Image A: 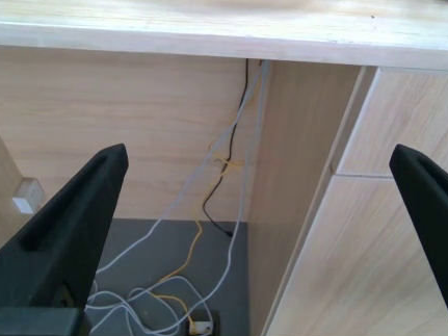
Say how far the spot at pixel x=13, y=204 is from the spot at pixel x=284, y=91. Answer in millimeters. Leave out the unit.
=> 923
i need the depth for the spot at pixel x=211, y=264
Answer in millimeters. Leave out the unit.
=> 1161
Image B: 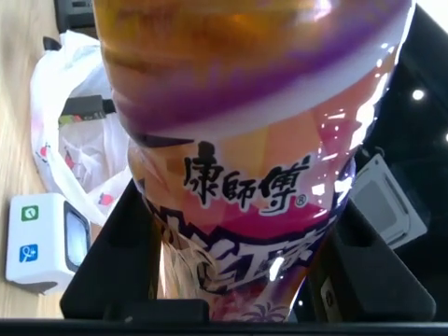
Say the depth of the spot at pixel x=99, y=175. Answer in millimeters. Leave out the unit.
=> 650
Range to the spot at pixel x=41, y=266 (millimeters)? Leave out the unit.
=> 265
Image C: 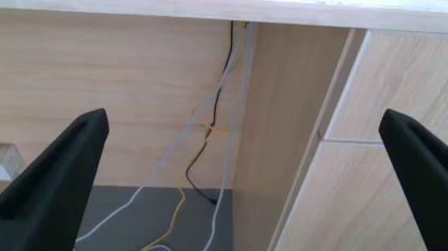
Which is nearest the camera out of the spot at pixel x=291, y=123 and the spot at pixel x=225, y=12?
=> spot at pixel x=225, y=12
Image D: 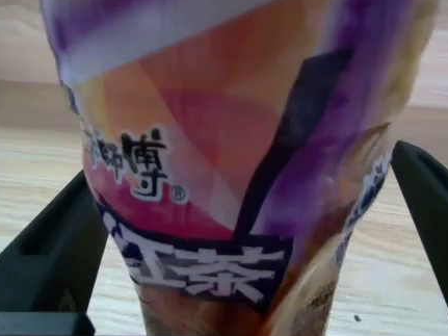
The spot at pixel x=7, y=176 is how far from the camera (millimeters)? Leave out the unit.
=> 273
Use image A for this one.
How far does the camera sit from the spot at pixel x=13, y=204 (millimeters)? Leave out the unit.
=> 1078
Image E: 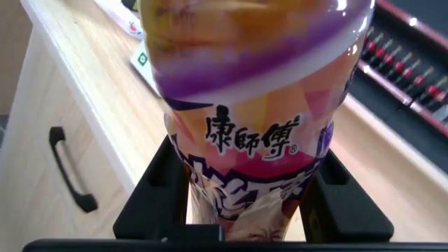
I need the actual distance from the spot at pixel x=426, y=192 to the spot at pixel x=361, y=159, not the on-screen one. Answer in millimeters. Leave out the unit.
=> 123
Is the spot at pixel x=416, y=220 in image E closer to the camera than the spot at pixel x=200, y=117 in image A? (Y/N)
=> Y
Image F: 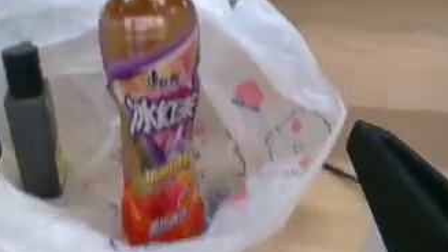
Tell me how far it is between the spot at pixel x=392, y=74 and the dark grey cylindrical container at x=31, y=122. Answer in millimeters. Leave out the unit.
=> 390
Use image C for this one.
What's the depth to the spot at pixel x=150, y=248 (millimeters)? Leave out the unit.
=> 1106
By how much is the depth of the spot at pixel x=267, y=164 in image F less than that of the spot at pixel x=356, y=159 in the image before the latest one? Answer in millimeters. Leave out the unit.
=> 126
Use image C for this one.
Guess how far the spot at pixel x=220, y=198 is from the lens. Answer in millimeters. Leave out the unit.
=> 1218
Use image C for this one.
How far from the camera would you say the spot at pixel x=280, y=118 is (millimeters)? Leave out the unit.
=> 547
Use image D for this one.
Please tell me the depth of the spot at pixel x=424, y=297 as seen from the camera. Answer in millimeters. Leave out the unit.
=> 167
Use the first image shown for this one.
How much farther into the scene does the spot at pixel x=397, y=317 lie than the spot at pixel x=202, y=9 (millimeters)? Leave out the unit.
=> 376
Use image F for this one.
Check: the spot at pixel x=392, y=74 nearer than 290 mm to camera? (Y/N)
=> N
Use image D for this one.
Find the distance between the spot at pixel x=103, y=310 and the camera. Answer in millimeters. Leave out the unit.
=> 170
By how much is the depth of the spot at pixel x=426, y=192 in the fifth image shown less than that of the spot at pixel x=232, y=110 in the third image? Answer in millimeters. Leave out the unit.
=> 552
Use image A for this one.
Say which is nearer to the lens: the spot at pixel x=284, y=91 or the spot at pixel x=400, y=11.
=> spot at pixel x=400, y=11
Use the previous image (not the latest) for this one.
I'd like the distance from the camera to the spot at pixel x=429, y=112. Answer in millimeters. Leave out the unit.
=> 1559
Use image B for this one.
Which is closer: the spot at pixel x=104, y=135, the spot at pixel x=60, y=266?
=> spot at pixel x=60, y=266
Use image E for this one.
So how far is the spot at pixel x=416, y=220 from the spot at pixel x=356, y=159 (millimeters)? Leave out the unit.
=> 155
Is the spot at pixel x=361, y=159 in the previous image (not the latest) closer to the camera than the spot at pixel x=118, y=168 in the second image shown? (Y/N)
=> Y
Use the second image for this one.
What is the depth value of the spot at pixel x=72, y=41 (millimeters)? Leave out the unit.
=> 403
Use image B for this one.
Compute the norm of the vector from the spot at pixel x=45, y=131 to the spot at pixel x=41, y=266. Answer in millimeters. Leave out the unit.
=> 201
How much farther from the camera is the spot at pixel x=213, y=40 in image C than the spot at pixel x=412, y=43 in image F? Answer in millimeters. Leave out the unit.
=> 333
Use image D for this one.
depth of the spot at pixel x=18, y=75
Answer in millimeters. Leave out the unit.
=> 454
